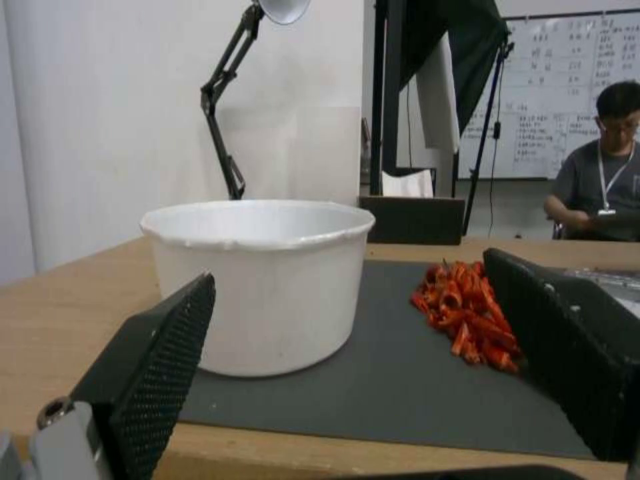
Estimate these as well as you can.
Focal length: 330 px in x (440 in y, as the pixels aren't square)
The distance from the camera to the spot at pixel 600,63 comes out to 233.7 cm.
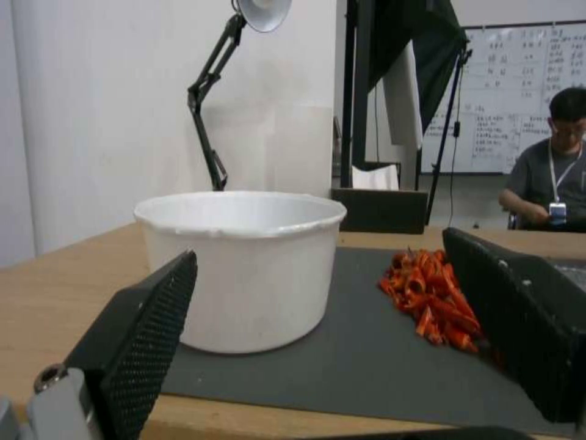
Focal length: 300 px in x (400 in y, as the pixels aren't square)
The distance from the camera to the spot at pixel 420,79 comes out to 127.1 cm.
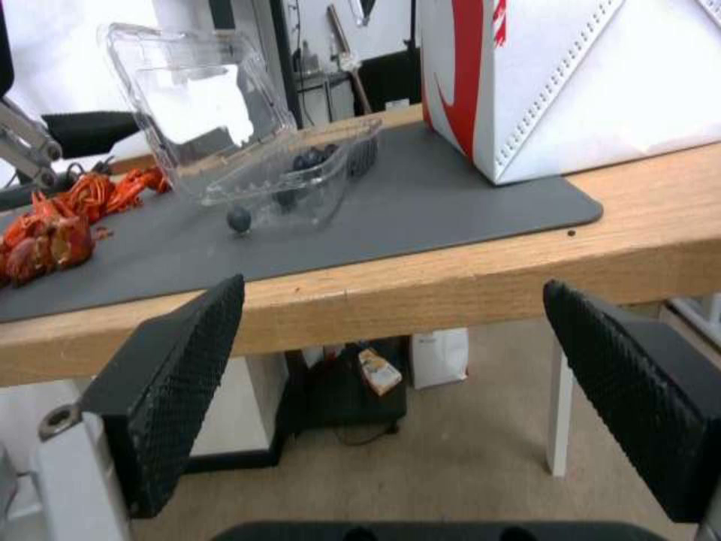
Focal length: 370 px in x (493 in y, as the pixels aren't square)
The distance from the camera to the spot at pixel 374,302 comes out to 17.5 cm.
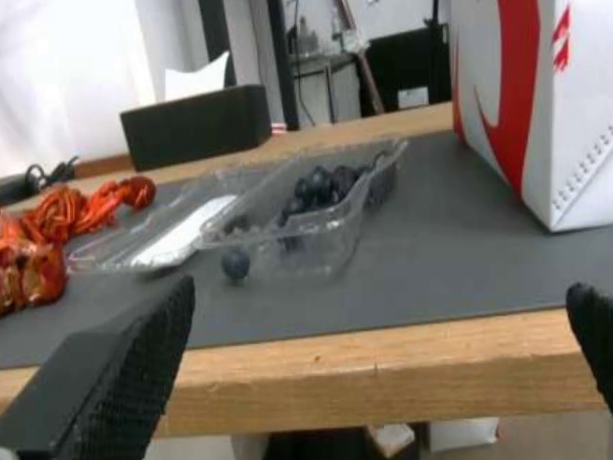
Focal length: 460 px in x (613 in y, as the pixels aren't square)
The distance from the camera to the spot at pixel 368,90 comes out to 269.1 cm.
